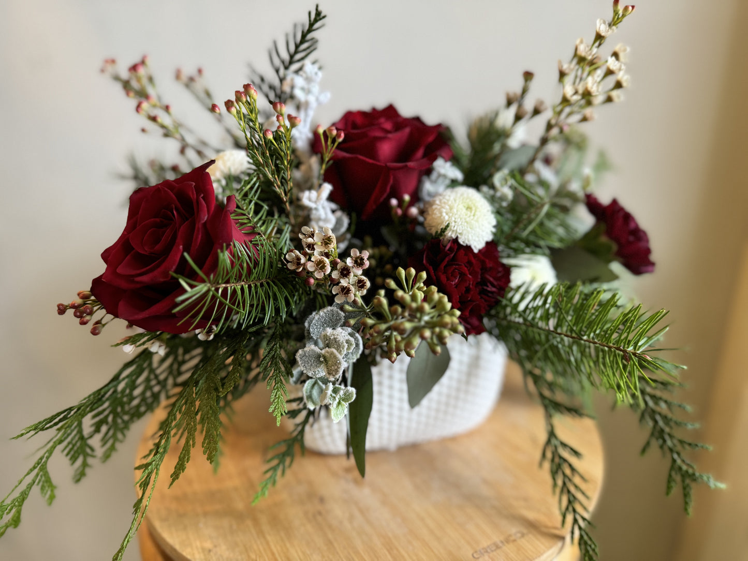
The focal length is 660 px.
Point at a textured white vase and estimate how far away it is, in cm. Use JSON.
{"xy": [434, 410], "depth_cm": 57.7}
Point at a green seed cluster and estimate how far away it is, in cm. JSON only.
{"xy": [408, 316], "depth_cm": 39.0}
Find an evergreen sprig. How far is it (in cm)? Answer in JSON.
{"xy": [669, 441], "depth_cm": 53.3}
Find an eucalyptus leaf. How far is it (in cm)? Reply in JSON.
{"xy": [360, 411], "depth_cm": 46.9}
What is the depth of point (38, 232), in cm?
72.2
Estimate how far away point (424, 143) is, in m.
0.49
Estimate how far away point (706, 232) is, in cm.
79.2
